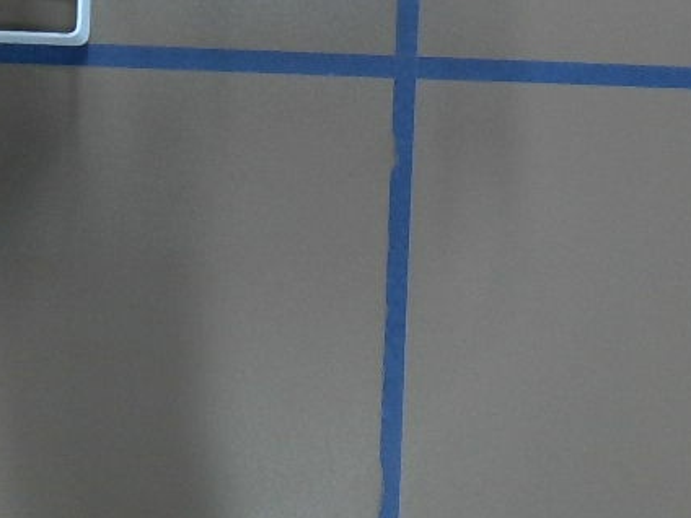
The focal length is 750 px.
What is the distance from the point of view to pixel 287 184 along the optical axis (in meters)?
0.338

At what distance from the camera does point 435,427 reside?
1.136 feet

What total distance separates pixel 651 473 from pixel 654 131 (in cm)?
15.8

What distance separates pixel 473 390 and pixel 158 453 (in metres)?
0.146

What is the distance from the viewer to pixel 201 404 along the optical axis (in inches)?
13.35

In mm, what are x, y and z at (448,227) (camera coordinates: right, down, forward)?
(47, -14, 343)

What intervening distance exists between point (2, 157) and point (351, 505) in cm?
22.2

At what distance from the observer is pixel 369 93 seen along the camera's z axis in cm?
33.9

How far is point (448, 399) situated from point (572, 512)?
0.079 meters

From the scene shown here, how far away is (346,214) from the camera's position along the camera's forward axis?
34.0cm

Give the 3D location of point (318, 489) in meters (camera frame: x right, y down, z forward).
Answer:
(-0.012, 0.106, 0.344)

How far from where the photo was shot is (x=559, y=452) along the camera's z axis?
350mm

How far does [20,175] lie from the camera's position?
330 millimetres

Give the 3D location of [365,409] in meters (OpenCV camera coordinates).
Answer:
(0.009, 0.069, 0.344)

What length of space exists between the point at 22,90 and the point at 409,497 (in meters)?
0.253

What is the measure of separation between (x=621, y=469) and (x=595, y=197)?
127 millimetres

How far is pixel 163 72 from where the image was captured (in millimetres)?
332

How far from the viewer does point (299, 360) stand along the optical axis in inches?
13.43
